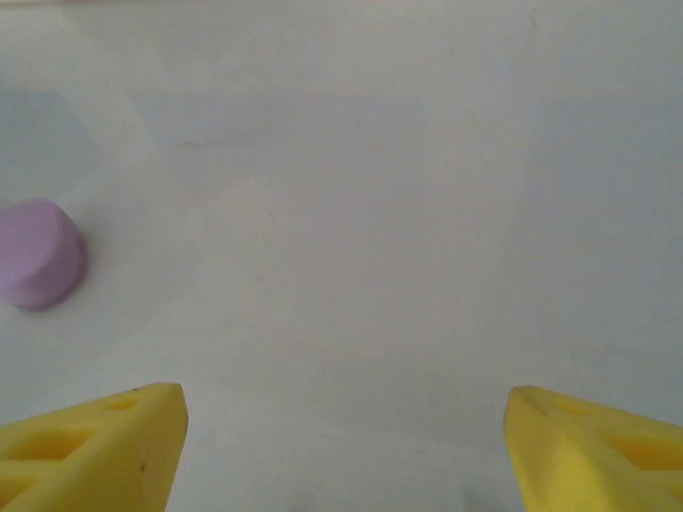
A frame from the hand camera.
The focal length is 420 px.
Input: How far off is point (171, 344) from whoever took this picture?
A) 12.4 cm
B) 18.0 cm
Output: B
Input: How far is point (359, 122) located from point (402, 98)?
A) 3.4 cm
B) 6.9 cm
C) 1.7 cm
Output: A
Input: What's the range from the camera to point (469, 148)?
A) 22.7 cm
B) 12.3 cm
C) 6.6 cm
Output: A
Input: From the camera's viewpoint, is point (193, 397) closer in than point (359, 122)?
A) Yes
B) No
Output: A
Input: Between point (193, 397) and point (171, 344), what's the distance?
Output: 2.8 cm
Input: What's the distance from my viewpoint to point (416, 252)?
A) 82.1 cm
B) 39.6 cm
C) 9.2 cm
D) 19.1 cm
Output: D
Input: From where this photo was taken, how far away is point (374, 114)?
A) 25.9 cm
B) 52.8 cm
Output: A
